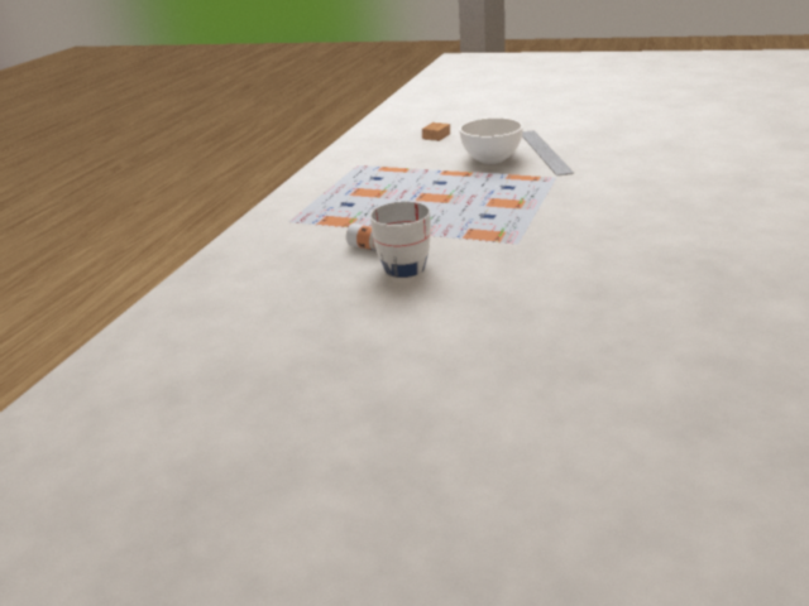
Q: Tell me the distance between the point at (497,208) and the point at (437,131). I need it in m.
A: 0.29 m
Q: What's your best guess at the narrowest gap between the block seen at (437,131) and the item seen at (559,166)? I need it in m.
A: 0.11 m
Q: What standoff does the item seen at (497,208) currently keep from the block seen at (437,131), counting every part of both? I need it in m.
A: 0.12 m
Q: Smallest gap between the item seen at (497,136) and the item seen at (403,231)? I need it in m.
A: 0.27 m
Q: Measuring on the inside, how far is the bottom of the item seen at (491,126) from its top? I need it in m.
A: 0.05 m
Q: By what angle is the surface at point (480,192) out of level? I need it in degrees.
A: 0 degrees
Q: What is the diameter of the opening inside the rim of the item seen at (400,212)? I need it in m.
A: 0.06 m
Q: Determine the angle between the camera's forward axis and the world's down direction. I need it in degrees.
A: 60 degrees
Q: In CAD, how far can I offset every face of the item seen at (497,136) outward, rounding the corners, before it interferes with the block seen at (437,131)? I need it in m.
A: 0.08 m
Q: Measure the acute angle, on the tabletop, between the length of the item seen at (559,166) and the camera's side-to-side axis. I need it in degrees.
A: 83 degrees
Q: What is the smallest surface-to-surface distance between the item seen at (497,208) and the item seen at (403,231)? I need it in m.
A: 0.06 m
